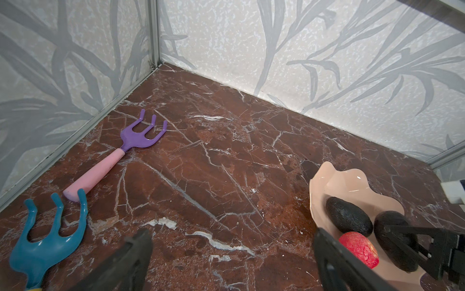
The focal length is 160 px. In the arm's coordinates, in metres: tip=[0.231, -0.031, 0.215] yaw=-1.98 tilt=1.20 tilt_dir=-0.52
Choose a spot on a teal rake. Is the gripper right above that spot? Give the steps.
Teal rake: at (45, 241)
Spot straight below the gripper: (190, 276)
Offset right in the picture ≈ -0.199 m
Offset up in the picture ≈ 0.032 m
Picture right, in the arm's axes = (cos(yaw), sin(yaw)) = (cos(-1.98), sin(-1.98)) = (-0.398, -0.917)
Picture up, in the arm's axes = (-sin(yaw), cos(yaw)) = (0.917, -0.398)
Move = offset right · picture right + offset up · picture up = -0.199 · (-0.398, -0.917) + 0.032 · (0.917, -0.398) = (0.109, 0.170) m
Goal = tip + move = (0.231, -0.031) + (0.109, 0.170) = (0.340, 0.139) m
Distance to move = √(0.109² + 0.170²) = 0.202 m
Lined up (within 0.02 m)? 0.202 ≥ 0.02, so no
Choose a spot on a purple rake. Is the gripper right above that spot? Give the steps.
Purple rake: at (141, 136)
Spot straight below the gripper: (190, 276)
Offset right in the picture ≈ -0.144 m
Offset up in the picture ≈ 0.230 m
Picture right, in the arm's axes = (cos(yaw), sin(yaw)) = (cos(-1.98), sin(-1.98)) = (-0.398, -0.917)
Picture up, in the arm's axes = (-sin(yaw), cos(yaw)) = (0.917, -0.398)
Move = offset right · picture right + offset up · picture up = -0.144 · (-0.398, -0.917) + 0.230 · (0.917, -0.398) = (0.268, 0.041) m
Goal = tip + move = (0.231, -0.031) + (0.268, 0.041) = (0.499, 0.010) m
Distance to move = √(0.268² + 0.041²) = 0.271 m
Lined up (within 0.02 m)? 0.271 ≥ 0.02, so no
